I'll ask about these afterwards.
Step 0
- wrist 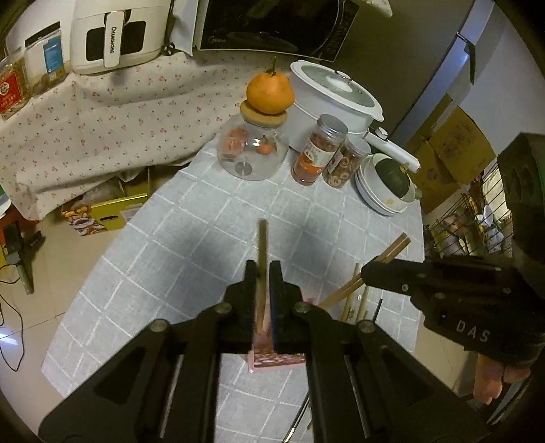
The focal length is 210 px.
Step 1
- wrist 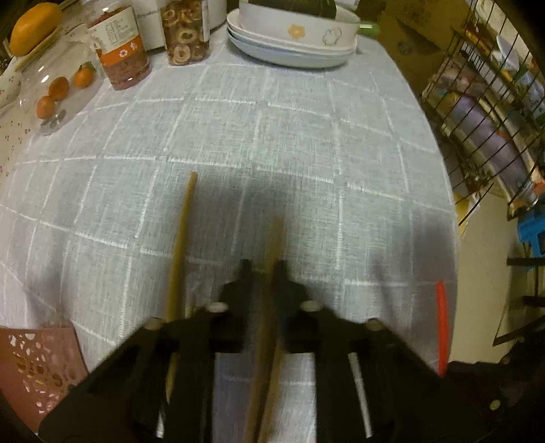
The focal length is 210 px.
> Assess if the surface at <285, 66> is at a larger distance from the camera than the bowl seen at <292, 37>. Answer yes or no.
yes
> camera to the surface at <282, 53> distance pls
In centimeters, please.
approximately 17.3 centimeters
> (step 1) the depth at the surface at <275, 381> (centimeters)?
approximately 10.1 centimeters
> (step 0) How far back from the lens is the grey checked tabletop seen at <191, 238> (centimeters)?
approximately 31.1 centimeters
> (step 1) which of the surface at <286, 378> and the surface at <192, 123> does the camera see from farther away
the surface at <192, 123>
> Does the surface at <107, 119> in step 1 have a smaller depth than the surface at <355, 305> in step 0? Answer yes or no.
yes
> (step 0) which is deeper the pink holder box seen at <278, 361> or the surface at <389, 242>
the surface at <389, 242>
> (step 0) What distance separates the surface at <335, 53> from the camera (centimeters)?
approximately 49.1 centimeters
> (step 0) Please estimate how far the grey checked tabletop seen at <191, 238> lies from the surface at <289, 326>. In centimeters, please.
approximately 26.9 centimeters
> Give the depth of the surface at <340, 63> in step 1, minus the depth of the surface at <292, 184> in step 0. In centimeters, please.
-23.0 centimeters
